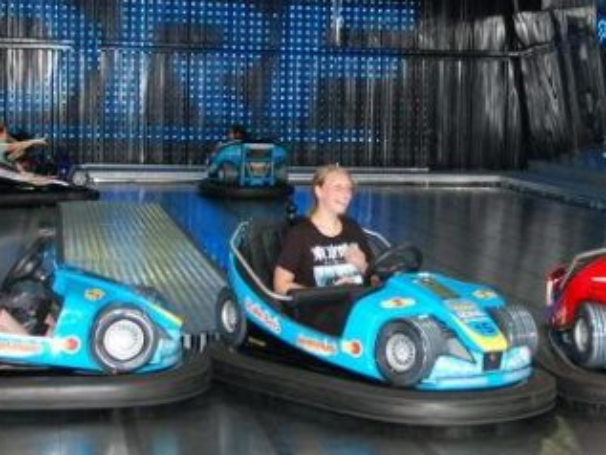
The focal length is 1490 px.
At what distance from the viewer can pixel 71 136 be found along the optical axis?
19481 mm

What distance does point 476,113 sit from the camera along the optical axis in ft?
68.4

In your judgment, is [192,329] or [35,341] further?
[192,329]

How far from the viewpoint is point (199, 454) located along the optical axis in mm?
5048

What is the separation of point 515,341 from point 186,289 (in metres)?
3.51

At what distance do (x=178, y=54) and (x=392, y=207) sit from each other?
17.6 feet

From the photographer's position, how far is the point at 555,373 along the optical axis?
228 inches

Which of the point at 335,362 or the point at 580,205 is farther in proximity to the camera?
the point at 580,205

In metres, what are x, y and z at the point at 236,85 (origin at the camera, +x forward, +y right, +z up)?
(19.91, -0.89, 1.90)

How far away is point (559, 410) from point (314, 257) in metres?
1.13

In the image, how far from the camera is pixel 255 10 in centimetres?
1993

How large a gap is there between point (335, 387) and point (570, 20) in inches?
497

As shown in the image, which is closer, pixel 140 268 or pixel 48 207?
pixel 140 268

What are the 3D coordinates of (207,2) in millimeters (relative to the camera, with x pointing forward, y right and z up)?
(19772, -1262, 2973)

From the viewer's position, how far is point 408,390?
5.37 meters

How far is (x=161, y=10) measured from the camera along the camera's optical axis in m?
19.6

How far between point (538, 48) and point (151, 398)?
14.3m

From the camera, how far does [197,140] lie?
65.1 ft

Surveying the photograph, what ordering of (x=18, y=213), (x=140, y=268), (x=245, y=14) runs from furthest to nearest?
(x=245, y=14) > (x=18, y=213) > (x=140, y=268)

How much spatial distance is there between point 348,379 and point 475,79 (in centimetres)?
1563

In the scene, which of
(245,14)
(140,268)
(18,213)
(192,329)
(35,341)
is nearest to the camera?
(35,341)

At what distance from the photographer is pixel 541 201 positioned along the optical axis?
55.0 ft

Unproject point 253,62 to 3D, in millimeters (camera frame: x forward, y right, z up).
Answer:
(19961, -662, 2212)
